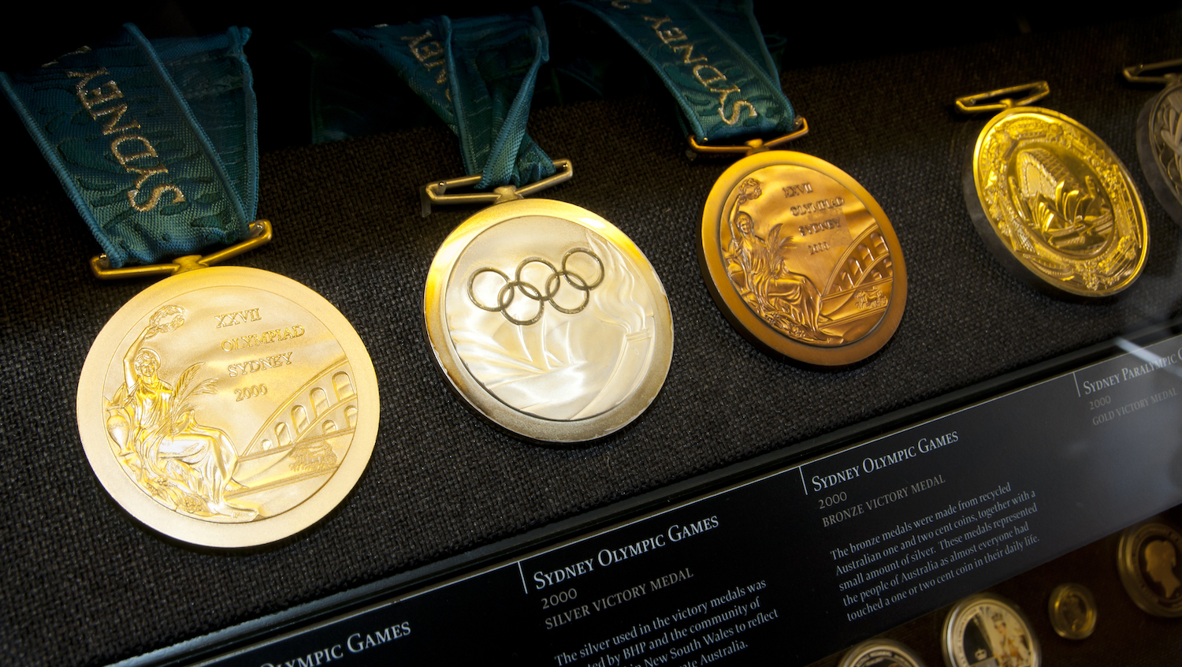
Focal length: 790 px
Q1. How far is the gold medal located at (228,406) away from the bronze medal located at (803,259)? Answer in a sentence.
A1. The Euclidean distance from the gold medal located at (228,406) to the bronze medal located at (803,259) measures 153 millimeters.

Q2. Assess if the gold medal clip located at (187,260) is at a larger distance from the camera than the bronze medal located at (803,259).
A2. no

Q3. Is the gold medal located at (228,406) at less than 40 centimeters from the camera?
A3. yes

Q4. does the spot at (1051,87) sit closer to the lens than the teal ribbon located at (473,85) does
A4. no

